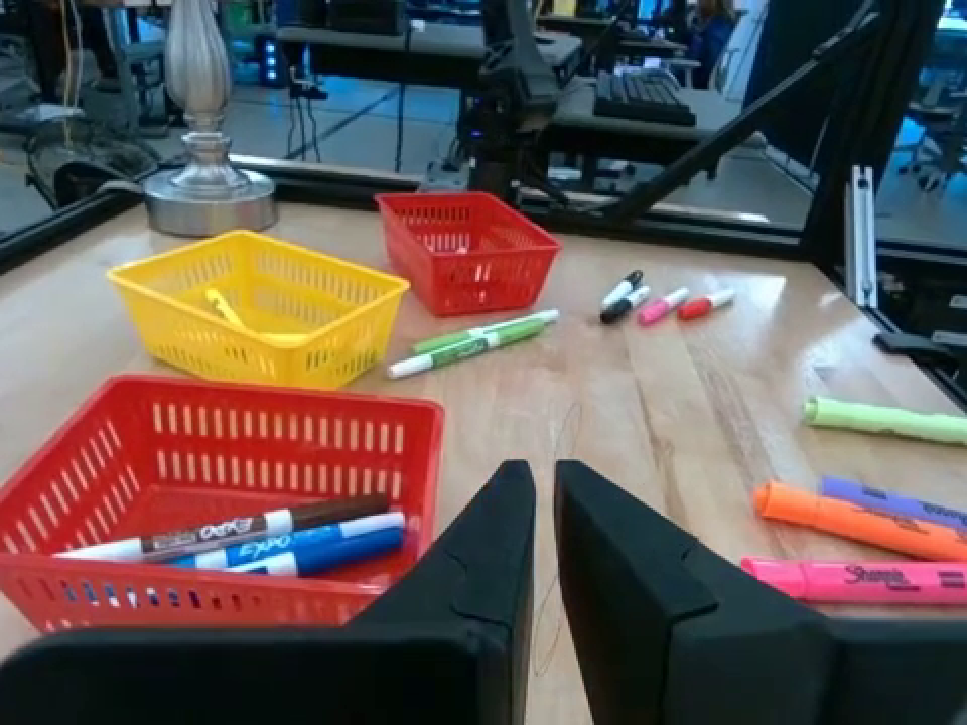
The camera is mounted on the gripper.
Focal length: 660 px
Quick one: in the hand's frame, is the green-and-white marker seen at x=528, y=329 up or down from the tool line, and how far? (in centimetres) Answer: 8.3 cm down.
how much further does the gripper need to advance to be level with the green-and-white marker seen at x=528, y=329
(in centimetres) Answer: 37.6 cm.
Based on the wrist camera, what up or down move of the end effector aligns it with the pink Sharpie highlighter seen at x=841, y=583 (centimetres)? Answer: 12.8 cm down.
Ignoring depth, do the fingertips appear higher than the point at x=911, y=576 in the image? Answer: Yes.
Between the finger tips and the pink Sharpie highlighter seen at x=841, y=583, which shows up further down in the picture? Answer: The pink Sharpie highlighter seen at x=841, y=583.
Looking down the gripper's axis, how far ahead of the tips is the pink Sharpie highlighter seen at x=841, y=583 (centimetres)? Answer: 13.8 cm.
